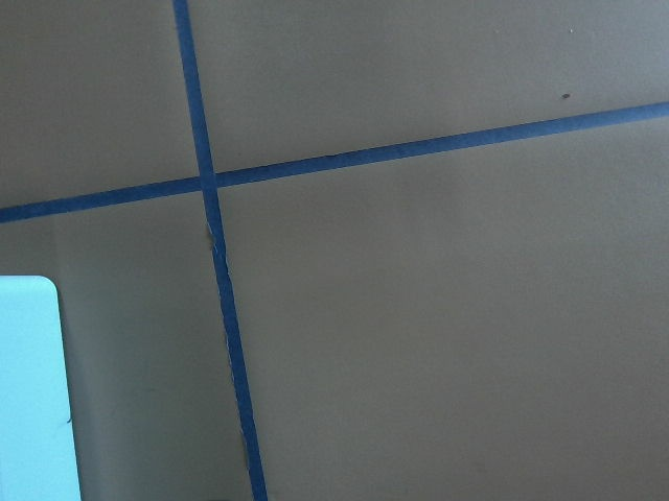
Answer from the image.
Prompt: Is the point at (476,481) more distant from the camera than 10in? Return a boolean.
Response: True

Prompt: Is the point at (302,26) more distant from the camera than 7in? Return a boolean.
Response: True

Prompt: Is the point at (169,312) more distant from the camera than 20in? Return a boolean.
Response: False

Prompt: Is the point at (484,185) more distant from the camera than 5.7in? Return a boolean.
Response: True

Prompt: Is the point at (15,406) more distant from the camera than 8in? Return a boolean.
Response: True

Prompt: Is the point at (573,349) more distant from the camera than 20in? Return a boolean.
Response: False

